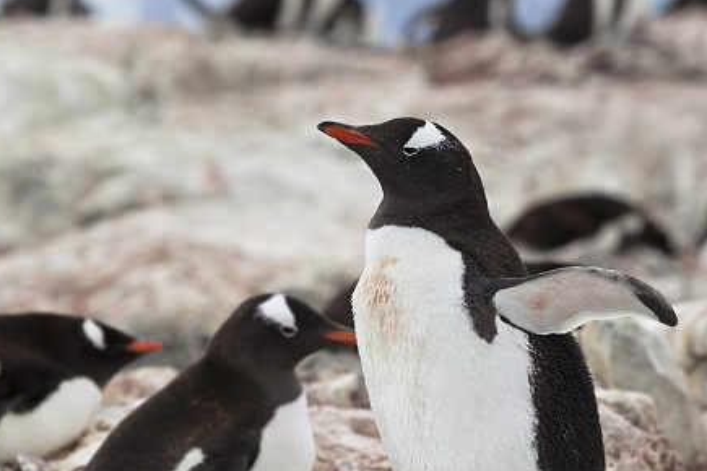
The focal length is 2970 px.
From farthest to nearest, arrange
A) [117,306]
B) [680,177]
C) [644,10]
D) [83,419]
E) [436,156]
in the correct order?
[644,10]
[680,177]
[117,306]
[83,419]
[436,156]

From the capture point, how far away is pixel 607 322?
1070 centimetres

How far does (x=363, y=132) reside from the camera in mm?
6553

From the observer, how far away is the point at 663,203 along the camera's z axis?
82.5 feet

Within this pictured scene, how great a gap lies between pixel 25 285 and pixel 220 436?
1112cm

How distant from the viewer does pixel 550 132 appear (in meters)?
26.0

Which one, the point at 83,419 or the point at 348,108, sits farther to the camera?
the point at 348,108

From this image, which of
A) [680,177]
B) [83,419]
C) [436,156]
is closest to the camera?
[436,156]

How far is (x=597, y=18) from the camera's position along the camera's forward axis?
29241 mm

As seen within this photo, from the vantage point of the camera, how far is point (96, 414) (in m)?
10.6

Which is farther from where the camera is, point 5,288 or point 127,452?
point 5,288

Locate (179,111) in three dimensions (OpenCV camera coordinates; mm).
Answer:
(-1568, -1121, 26814)

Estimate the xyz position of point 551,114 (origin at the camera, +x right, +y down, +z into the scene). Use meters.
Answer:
(1.77, -1.08, 26.50)

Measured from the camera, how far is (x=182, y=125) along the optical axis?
25.7m

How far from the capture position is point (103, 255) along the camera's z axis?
19308mm

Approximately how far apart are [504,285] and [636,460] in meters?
2.60

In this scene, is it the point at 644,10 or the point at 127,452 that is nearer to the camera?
the point at 127,452

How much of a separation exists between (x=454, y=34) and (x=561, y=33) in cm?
689

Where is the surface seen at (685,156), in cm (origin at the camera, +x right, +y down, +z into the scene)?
(286, -68, 2554)

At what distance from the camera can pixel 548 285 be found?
589 centimetres

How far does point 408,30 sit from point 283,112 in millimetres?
11406

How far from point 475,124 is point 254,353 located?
59.5ft

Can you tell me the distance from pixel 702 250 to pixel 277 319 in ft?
47.9
